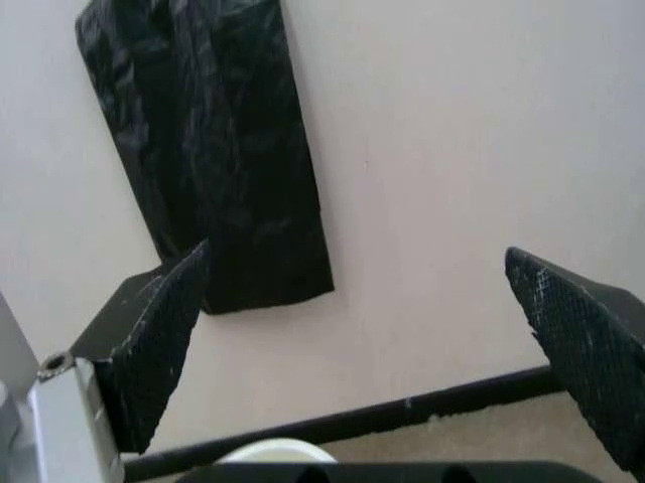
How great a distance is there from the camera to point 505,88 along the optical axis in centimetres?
50.7

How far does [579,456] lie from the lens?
0.555 metres

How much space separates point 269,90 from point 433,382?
0.528 m

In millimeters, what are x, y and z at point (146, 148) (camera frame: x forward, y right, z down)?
(541, -285, -119)

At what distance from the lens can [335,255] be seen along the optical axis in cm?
60.5

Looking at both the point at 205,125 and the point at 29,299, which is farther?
the point at 29,299

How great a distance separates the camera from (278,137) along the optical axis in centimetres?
50.3

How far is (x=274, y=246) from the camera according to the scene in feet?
1.796

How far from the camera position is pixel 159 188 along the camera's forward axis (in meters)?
0.564

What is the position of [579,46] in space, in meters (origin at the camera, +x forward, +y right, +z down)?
(0.483, 0.392, -0.222)

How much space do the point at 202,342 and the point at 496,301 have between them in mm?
586

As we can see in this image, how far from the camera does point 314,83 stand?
52.5cm

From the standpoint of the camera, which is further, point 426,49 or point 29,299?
point 29,299

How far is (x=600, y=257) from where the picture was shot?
0.571 metres

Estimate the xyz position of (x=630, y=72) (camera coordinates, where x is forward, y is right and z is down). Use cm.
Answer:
(48.9, 47.2, -19.4)

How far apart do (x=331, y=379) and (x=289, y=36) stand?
49.5 centimetres

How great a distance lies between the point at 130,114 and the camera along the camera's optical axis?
1.727 feet

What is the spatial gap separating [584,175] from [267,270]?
0.542 metres

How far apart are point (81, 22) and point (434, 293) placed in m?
0.677

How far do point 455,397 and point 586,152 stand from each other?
0.406 meters
